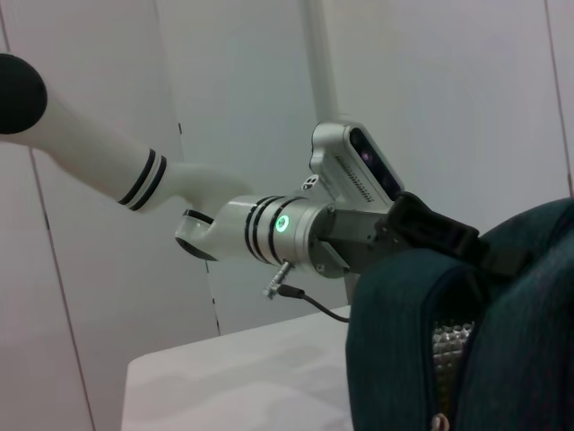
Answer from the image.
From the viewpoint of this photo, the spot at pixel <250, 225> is 0.479 m away.
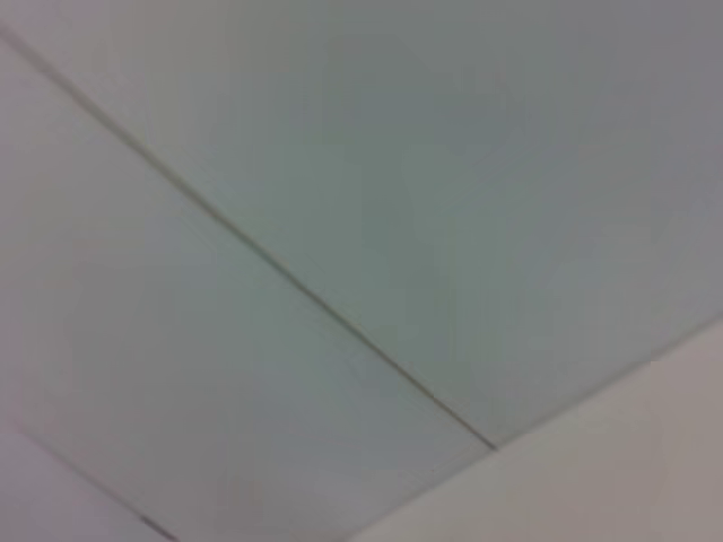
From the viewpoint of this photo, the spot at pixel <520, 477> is 0.489 m away.
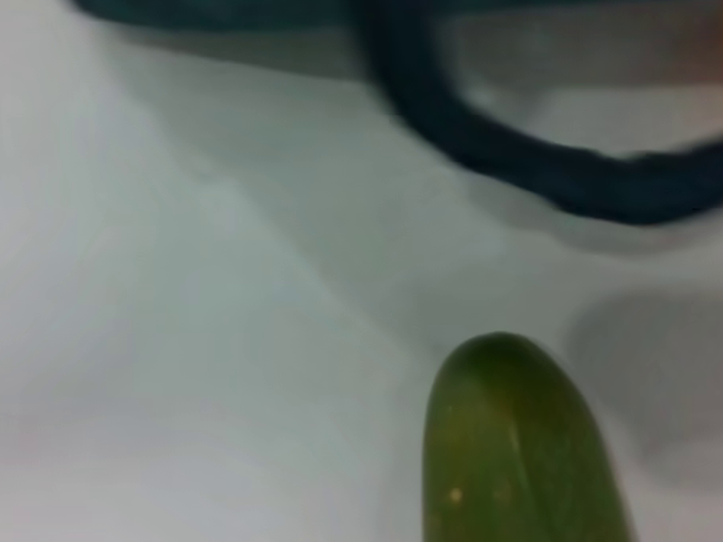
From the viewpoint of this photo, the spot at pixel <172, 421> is 0.235 m away.
